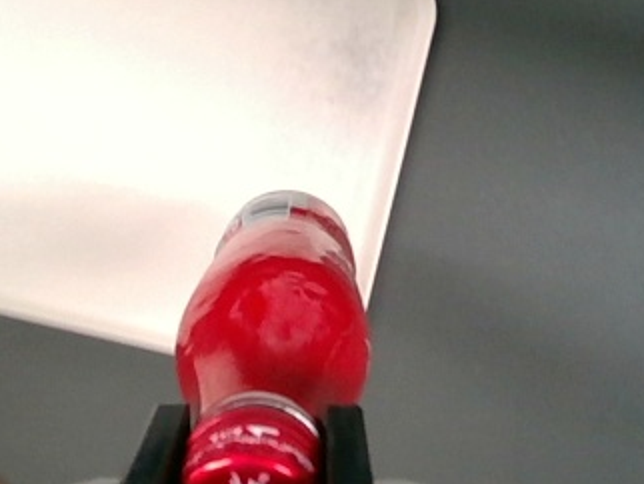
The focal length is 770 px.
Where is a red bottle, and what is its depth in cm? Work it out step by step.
Pixel: (275, 339)
Endpoints: (183, 390), (361, 390)
Apparent size = 361 − 183 = 178 px
Physical size ≈ 4.2 cm
Distance from the camera = focal length × physical size ÷ apparent size = 770 × 4.2 ÷ 178 = 18.2 cm
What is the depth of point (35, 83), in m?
0.483
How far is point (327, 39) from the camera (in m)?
0.477
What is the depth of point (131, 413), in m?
0.501
